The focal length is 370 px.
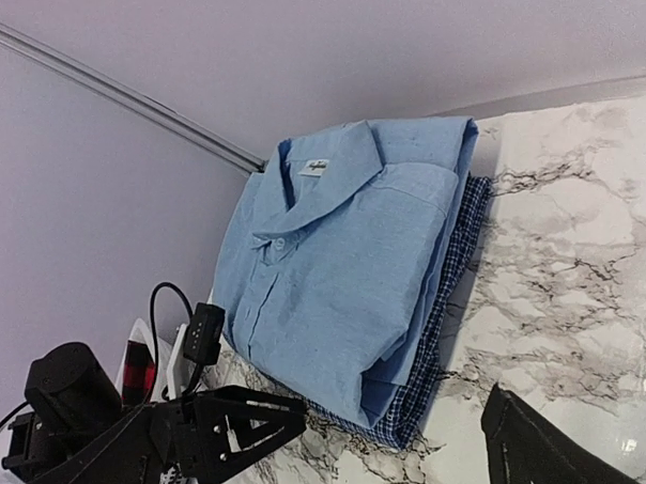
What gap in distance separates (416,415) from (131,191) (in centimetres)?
60.3

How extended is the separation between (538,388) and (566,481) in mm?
165

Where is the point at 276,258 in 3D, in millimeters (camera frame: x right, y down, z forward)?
(-42, 14, 330)

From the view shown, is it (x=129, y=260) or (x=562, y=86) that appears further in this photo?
(x=129, y=260)

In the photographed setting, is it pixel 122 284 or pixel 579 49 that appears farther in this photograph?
pixel 122 284

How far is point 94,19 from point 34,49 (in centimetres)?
22.3

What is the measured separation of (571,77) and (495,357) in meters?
0.235

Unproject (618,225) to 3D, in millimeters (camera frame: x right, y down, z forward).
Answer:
(191, -10, 185)

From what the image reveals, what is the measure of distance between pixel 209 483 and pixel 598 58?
431mm

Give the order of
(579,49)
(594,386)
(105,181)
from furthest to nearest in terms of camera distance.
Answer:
1. (105,181)
2. (579,49)
3. (594,386)

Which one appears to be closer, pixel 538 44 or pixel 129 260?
pixel 538 44

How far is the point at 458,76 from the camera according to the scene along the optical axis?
12.12 inches

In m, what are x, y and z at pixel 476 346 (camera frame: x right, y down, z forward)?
(0.108, 0.073, 0.237)

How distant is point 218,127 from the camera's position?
0.634 metres

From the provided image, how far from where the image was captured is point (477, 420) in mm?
211

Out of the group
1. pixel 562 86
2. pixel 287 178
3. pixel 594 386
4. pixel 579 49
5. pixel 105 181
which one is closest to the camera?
pixel 594 386

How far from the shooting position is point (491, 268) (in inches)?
9.97

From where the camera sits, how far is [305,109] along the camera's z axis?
1.558 feet

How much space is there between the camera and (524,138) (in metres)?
0.268

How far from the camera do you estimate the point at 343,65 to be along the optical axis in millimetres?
358

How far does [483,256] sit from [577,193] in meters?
0.086

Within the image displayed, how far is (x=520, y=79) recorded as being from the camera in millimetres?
273

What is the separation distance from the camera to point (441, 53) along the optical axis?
0.289 metres
